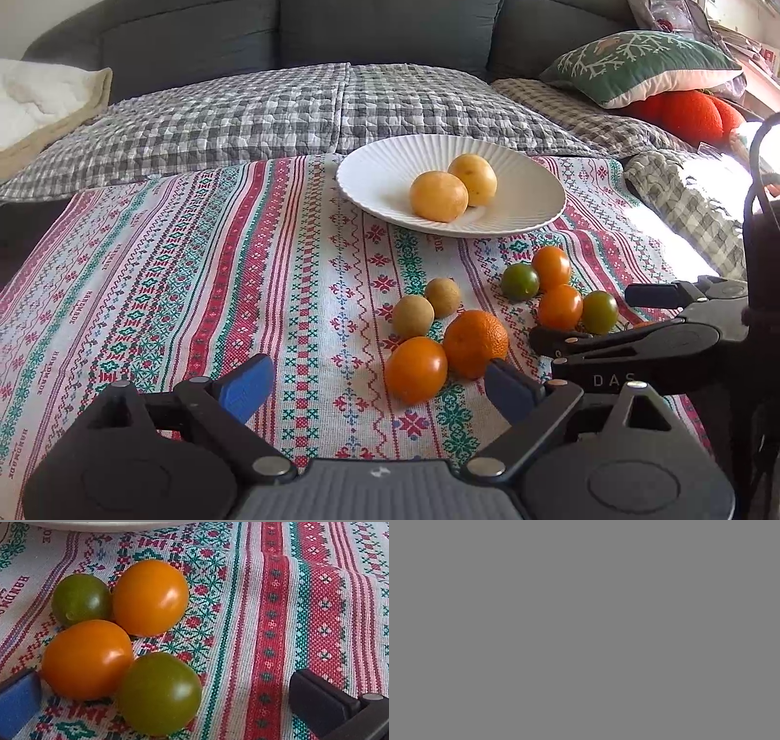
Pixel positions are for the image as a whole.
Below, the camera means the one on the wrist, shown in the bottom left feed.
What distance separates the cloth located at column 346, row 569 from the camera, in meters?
The camera is 0.192 meters from the cloth located at column 346, row 569.
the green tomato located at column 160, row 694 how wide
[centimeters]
2.8 centimeters, roughly.
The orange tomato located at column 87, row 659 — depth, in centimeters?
Looks like 13.4 centimeters.
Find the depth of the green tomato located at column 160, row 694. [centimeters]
Maybe 12.3 centimeters.
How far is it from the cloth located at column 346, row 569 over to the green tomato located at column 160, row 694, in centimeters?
13.1 centimeters
